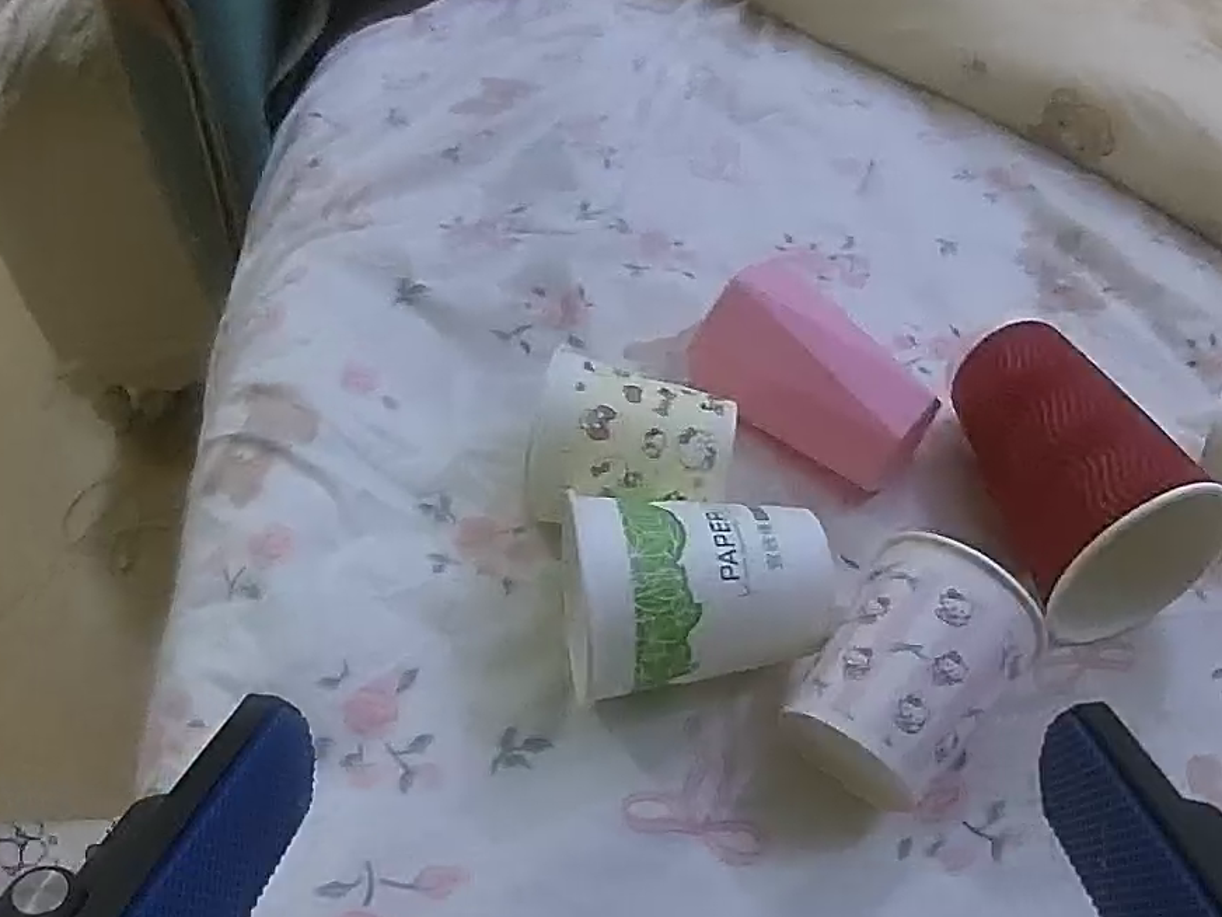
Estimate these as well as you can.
In image terms, the vertical direction the pink-print cup at (914, 666) must move to reach the red ribbed cup at (1074, 457) is up.
For the small patterned cup at (627, 435) to get to the pink-print cup at (914, 666), it must be dragged across the image to the right.
If the red ribbed cup at (1074, 457) were picked up and set down at the small patterned cup at (627, 435), it would have traveled across the image to the left.
With the red ribbed cup at (1074, 457) as the reference, the pink faceted cup at (809, 382) lies to the left in the picture.
